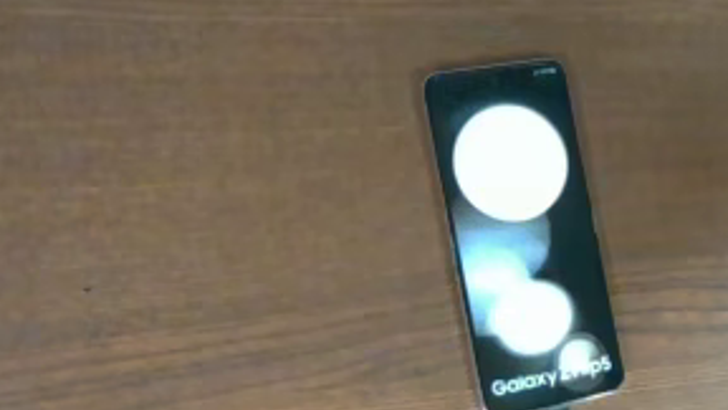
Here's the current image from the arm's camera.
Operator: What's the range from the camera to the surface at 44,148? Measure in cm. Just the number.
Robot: 39
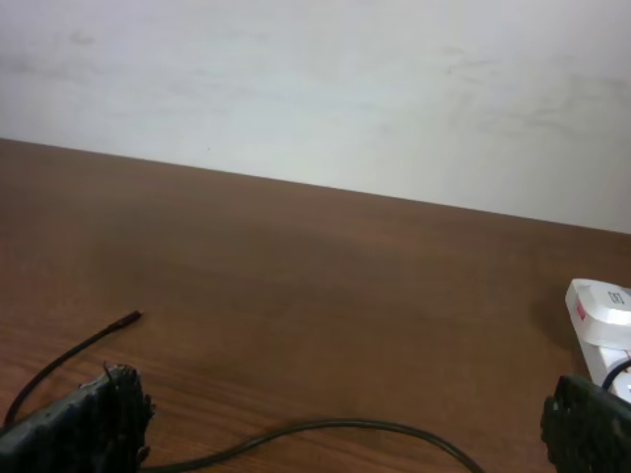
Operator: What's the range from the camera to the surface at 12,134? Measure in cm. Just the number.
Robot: 77
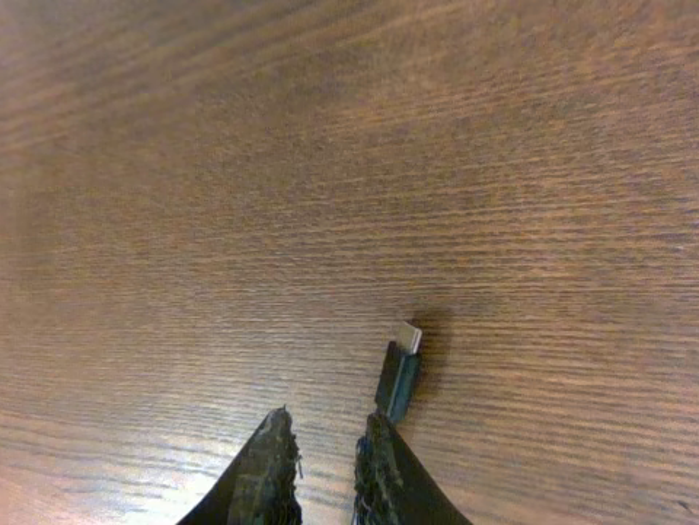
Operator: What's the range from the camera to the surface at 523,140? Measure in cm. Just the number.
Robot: 12
